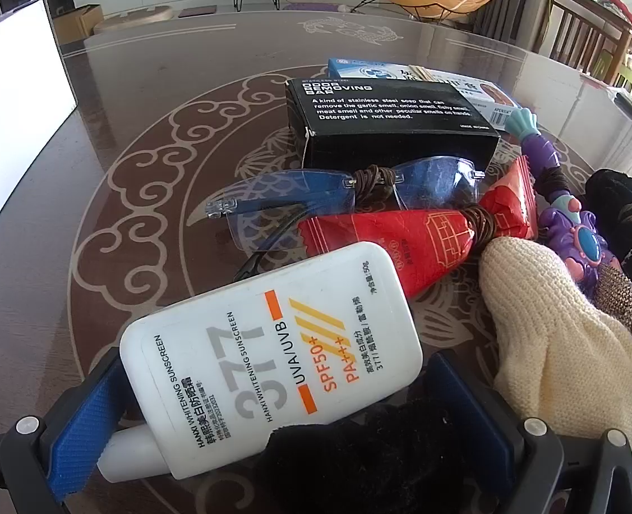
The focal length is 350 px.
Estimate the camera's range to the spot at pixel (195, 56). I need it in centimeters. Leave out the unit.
26.3
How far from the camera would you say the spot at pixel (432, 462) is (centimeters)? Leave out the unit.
7.2
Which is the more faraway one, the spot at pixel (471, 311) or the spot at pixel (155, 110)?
spot at pixel (155, 110)
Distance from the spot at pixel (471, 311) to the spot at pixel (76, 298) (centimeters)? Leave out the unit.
16.8
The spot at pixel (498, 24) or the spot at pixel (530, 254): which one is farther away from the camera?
spot at pixel (498, 24)
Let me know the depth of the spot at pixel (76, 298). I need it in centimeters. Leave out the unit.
12.1
